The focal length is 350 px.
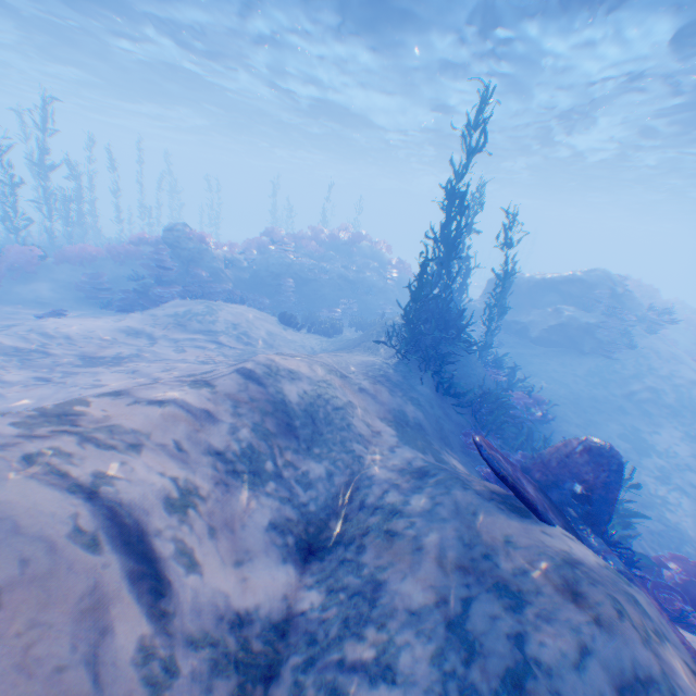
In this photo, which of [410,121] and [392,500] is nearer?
[392,500]

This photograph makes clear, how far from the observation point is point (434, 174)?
153 feet

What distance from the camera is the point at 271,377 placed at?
18.1ft

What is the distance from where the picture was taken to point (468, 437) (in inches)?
344

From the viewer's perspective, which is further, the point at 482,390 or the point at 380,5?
the point at 380,5

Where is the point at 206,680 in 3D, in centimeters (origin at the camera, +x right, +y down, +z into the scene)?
(-107, 250, 262)

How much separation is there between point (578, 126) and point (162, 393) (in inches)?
1092

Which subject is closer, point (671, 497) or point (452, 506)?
point (452, 506)

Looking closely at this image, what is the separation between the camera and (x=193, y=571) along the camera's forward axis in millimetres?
3084

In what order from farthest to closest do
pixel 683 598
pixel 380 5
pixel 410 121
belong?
1. pixel 410 121
2. pixel 380 5
3. pixel 683 598

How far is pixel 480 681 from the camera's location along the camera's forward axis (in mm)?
2748

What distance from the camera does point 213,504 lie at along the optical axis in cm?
367

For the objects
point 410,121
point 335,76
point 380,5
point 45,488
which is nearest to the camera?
point 45,488

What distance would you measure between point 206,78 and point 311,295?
18275 mm

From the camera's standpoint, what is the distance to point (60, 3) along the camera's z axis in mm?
17062

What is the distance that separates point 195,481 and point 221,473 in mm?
385

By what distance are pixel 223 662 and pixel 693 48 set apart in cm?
2111

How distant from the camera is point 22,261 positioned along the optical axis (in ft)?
47.8

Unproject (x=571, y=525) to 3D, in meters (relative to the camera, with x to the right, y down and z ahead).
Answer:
(3.62, 2.88, 5.63)

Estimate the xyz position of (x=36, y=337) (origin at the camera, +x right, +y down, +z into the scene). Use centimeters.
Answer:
(-797, -26, 891)

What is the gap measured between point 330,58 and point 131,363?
18553 mm

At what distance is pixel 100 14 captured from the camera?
1747cm

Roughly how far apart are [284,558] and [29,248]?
18.1 m
